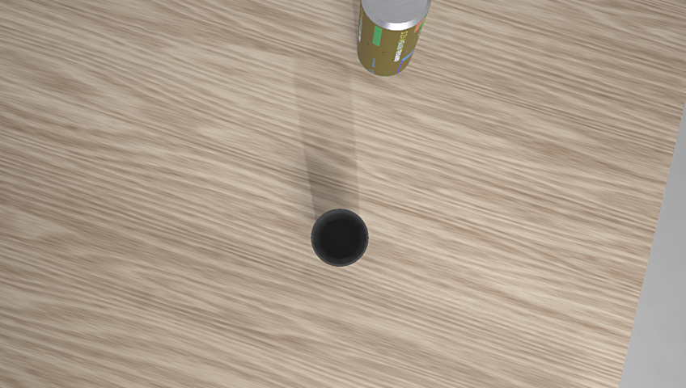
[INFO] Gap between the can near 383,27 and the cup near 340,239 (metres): 0.168
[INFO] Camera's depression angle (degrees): 83
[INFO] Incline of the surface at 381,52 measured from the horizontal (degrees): 90
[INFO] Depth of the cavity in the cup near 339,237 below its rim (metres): 0.068
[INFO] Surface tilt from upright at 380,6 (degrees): 90
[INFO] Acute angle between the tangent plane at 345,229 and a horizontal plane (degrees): 0
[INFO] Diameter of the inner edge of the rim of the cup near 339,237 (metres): 0.052
